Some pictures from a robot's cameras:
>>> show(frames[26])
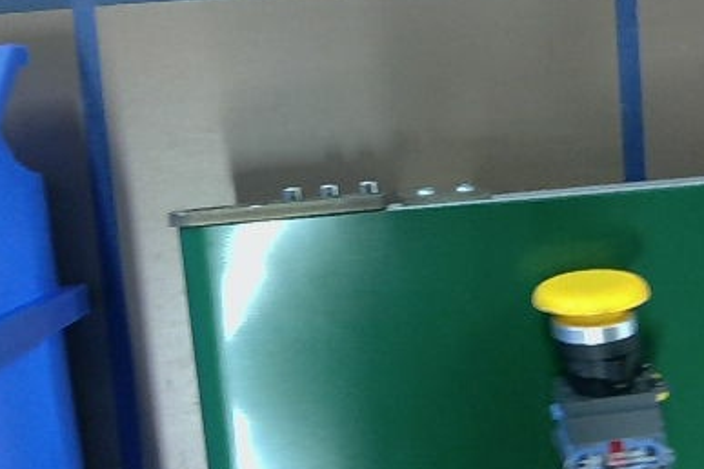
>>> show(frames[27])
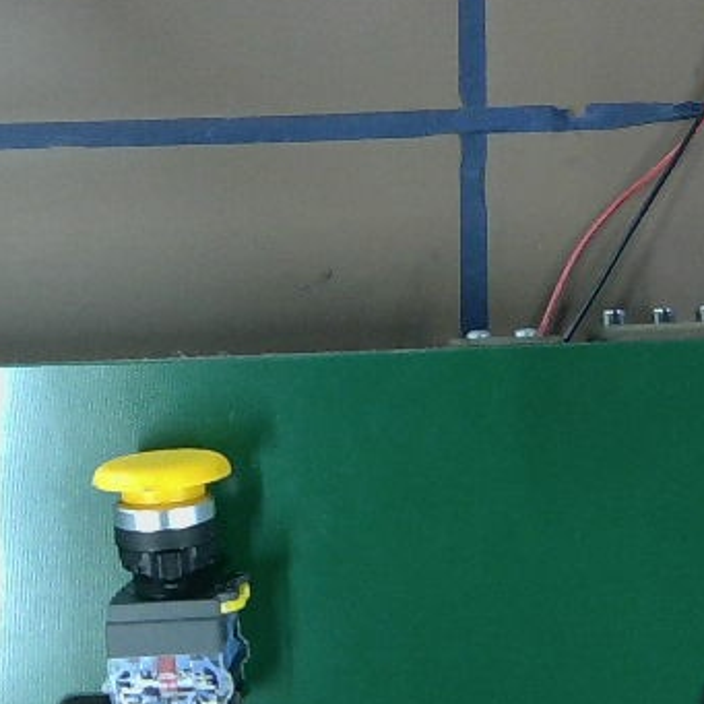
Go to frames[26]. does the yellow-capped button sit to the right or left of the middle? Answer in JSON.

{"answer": "right"}

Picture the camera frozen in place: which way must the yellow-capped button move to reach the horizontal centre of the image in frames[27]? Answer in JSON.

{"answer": "right"}

